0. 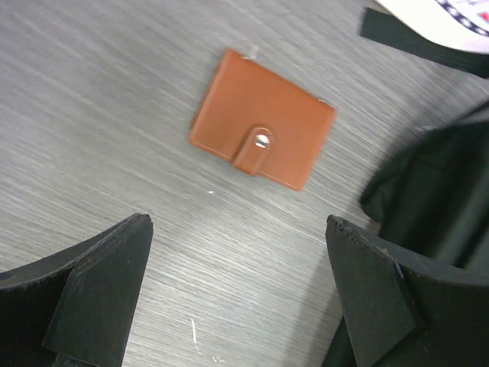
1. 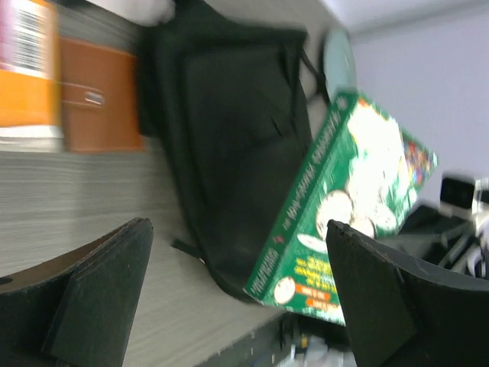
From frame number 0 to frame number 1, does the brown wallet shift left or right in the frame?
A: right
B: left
B
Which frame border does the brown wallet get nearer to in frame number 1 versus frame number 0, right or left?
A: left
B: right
A
